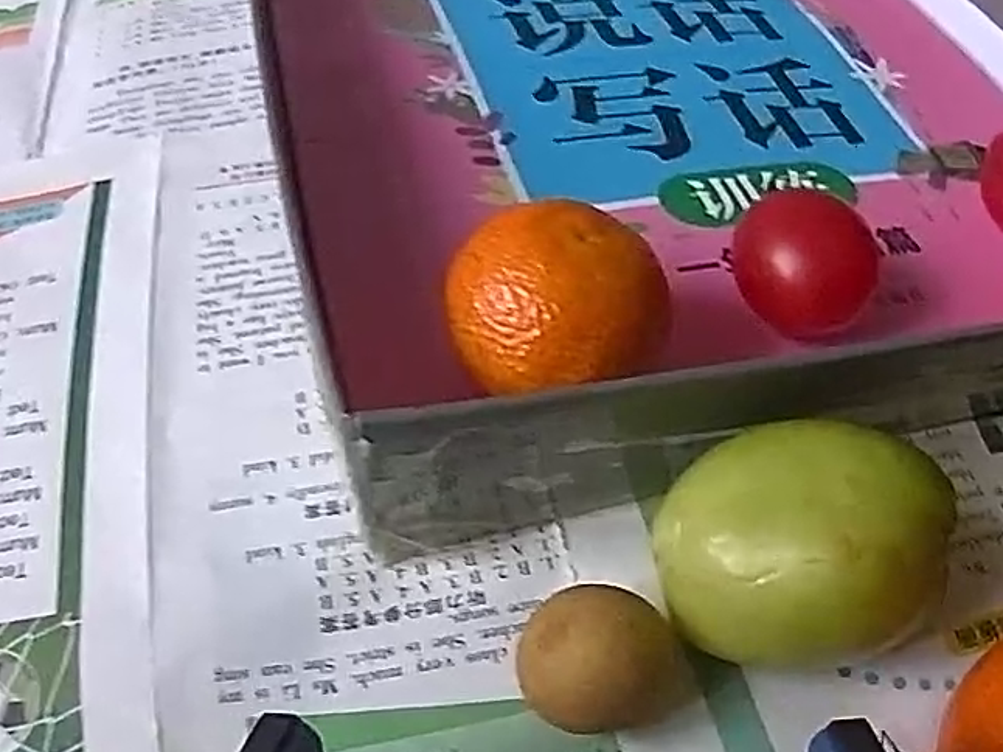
Query: Thinking about the red tomato seen at [805, 254], would the box seen at [666, 16] need to go farther away from the camera or closer to the camera to end up in the same spot? Answer in JSON.
Result: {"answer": "closer"}
Query: The red tomato seen at [805, 254] won't move. To reach it, does the box seen at [666, 16] go up or down in the image? Answer in JSON.
Result: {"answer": "down"}
Query: Quick check: is the red tomato seen at [805, 254] too wide for fingers that open to 1.3 cm? Answer in JSON.
Result: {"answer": true}
